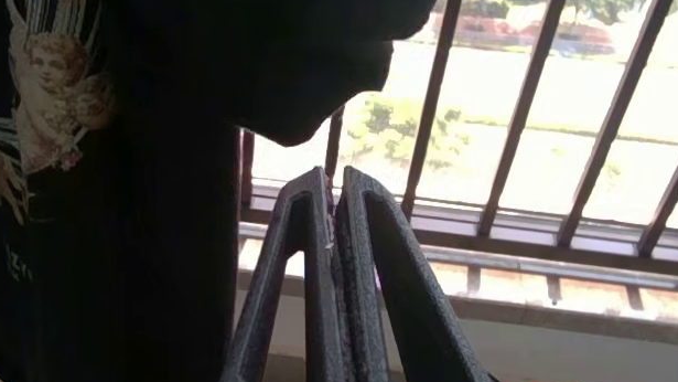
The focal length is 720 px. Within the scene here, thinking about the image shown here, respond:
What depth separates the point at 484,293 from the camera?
1148 millimetres

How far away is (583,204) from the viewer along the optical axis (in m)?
1.14

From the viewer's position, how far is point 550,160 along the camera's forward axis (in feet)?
3.73

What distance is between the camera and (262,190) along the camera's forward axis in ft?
3.88

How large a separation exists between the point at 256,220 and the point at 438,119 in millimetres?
332

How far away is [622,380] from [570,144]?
42.3 centimetres

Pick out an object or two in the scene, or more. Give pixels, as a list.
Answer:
- black T-shirt [136, 147]

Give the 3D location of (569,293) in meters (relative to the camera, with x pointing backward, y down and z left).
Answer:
(-1.168, 0.162, -0.360)

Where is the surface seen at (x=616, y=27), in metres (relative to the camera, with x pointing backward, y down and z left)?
(-0.994, -0.216, -0.362)

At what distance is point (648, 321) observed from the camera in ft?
3.75

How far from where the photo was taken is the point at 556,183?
1166 mm

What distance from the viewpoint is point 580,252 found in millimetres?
1173

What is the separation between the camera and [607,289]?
118.0 centimetres

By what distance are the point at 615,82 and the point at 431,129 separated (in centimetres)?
25.9
